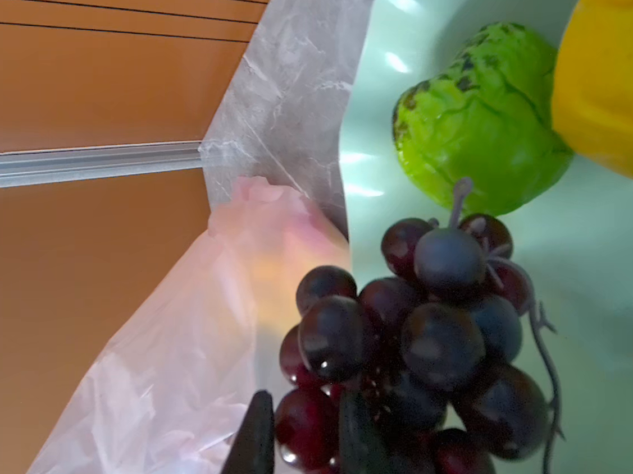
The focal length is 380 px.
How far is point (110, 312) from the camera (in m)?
0.673
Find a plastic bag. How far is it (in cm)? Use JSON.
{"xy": [126, 467], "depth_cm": 21.0}
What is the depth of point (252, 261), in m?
0.278
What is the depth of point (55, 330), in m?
0.631
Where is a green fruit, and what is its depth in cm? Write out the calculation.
Pixel: (474, 116)
Edge pixels: (446, 69), (544, 189)
Apparent span = sqrt((544 - 446)^2 + (189 - 69)^2) = 155 px
Real span: about 5.5 cm
Distance = focal length * real span / apparent span = 380 * 5.5 / 155 = 13.5 cm
